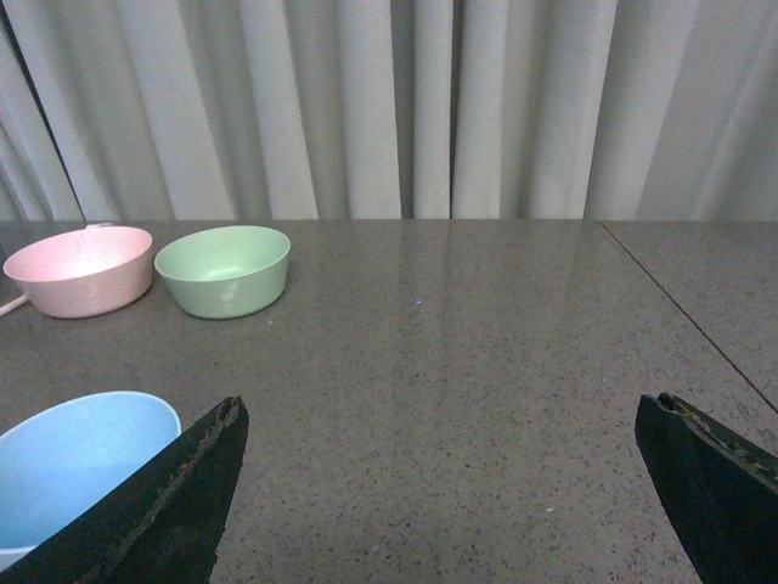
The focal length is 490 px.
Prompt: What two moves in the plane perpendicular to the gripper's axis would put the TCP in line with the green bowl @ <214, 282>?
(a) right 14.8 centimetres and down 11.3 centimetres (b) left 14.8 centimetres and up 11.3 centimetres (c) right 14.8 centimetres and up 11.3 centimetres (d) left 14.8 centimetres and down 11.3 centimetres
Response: d

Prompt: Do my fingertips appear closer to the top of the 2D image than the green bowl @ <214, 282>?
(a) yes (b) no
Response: b

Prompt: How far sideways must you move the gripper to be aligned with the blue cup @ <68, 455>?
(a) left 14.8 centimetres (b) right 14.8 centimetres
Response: a

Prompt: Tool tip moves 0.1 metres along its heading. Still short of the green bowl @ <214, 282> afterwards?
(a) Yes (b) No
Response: a

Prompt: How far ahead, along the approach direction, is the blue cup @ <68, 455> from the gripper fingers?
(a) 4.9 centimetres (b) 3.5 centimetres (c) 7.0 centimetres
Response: c

